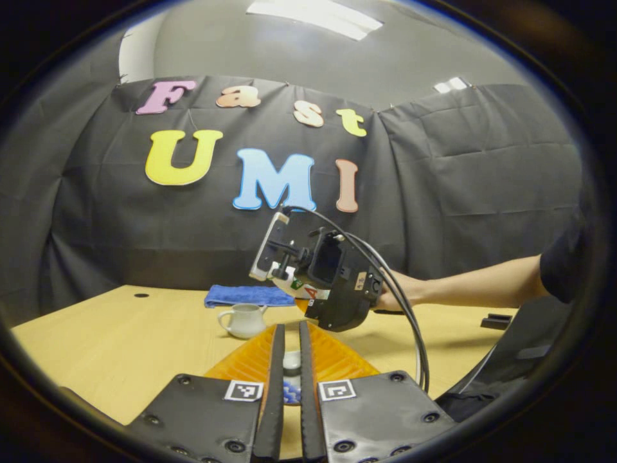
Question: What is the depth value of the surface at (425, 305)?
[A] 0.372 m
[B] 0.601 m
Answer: B

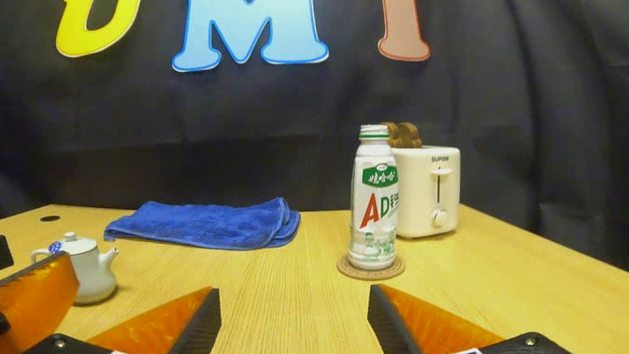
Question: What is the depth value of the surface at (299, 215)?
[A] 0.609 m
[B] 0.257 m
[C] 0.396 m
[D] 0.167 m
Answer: A

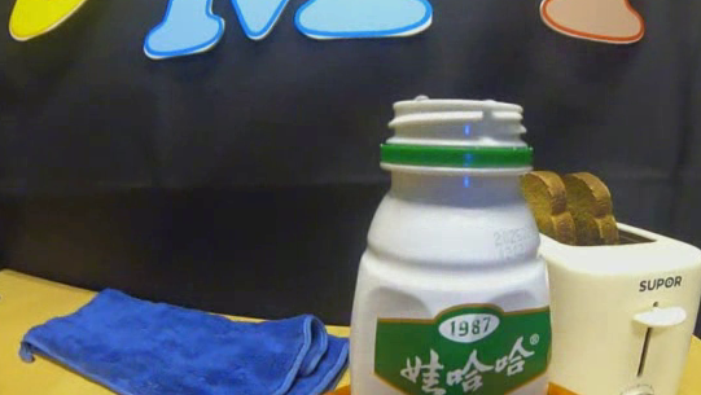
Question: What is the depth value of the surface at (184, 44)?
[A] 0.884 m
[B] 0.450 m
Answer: B

